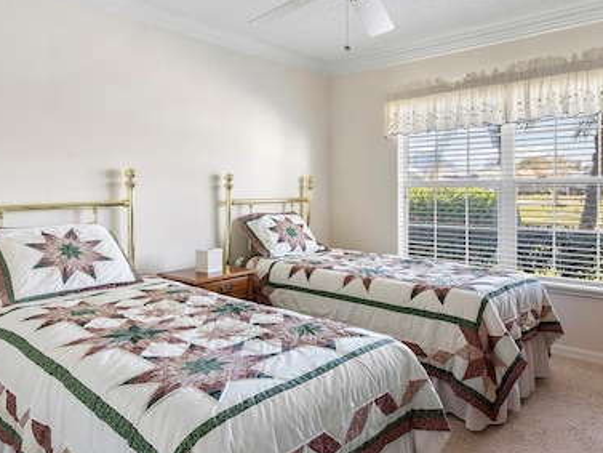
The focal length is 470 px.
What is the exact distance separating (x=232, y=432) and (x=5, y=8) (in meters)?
2.67

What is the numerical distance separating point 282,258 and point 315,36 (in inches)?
72.0

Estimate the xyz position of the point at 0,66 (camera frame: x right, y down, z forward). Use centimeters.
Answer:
(-167, -90, 262)

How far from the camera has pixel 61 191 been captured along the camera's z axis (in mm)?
2911

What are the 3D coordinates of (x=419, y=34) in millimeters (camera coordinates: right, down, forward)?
(973, -1578, 3774)

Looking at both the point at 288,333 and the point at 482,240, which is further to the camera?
the point at 482,240

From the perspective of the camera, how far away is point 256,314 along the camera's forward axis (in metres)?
2.17

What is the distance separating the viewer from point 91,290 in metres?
2.53

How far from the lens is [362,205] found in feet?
15.1

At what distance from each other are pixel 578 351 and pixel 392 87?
2.58 metres

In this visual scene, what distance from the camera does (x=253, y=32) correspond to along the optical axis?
3743mm

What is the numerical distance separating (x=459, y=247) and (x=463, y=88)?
132 cm

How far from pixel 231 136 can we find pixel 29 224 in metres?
1.65

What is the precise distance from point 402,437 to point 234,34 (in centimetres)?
319

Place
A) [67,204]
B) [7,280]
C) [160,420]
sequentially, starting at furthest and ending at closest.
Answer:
1. [67,204]
2. [7,280]
3. [160,420]

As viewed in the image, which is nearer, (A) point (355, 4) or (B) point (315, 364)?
(B) point (315, 364)

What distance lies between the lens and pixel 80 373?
1.56m

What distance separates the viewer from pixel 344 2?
3.07 metres

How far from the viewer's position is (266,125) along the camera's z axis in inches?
164

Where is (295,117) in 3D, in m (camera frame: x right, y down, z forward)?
(-0.06, -1.04, 4.43)

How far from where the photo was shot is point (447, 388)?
100 inches

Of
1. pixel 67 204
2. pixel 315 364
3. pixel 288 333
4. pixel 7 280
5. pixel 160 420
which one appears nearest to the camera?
pixel 160 420

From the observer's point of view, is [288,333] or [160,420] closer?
[160,420]
